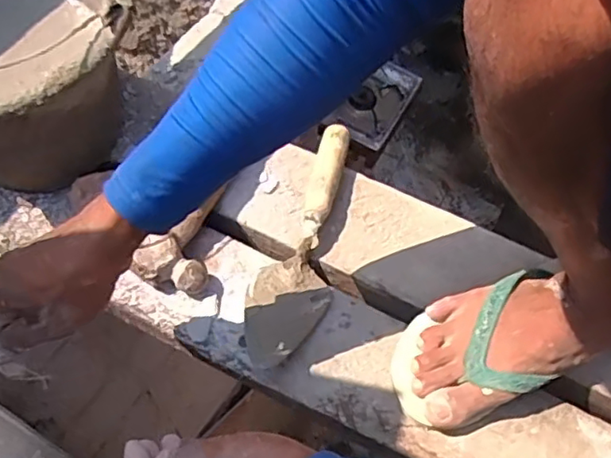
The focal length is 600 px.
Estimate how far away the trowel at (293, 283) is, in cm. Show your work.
Edges: (350, 137), (247, 354)
True span: about 23.8 cm
Span in the image = sqrt((350 - 247)^2 + (354 - 137)^2) = 240 px
Depth = focal length * true span / span in the image = 600 * 23.8 / 240 = 59.5 cm
